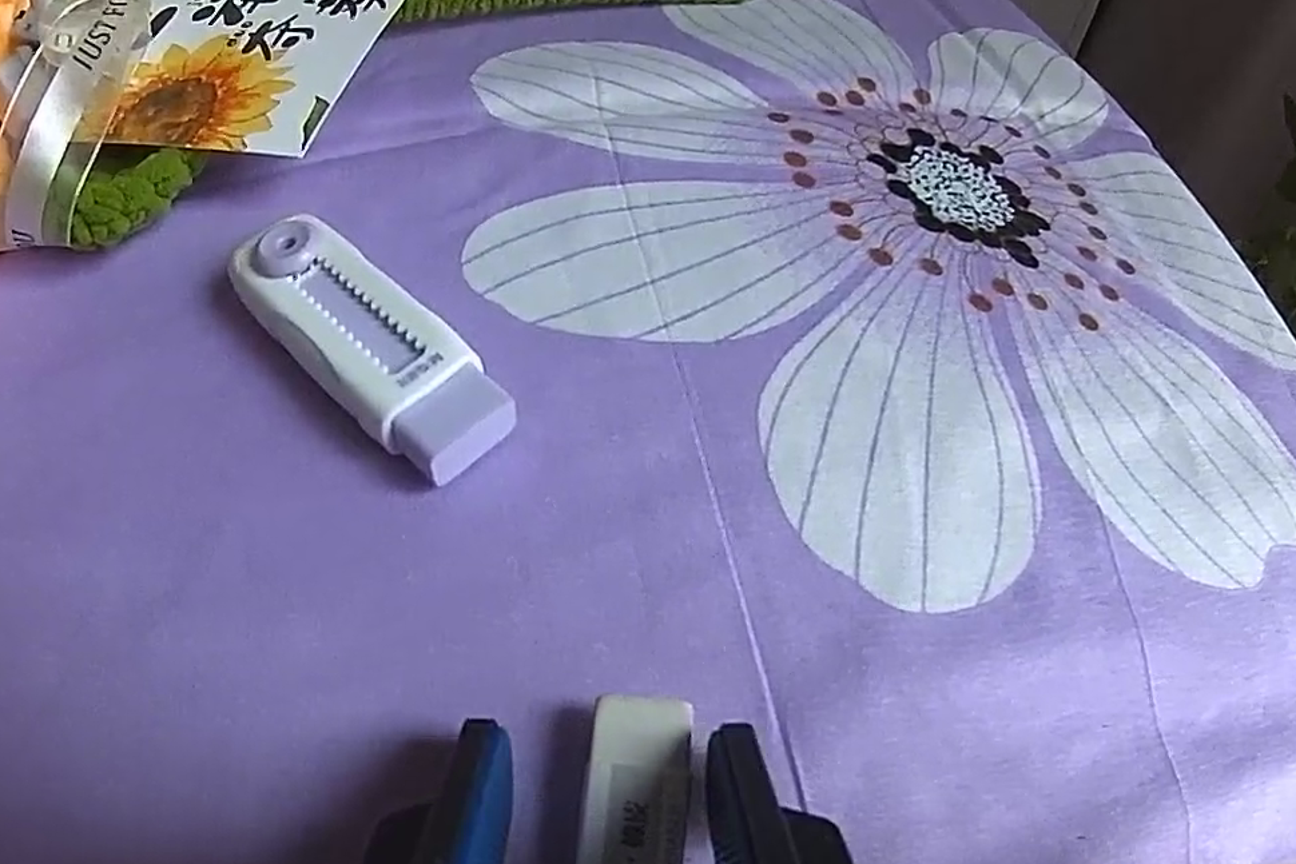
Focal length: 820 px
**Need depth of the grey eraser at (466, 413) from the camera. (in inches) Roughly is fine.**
6 in

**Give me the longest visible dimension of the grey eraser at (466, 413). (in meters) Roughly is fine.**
0.02 m

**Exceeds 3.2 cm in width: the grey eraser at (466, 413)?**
nope

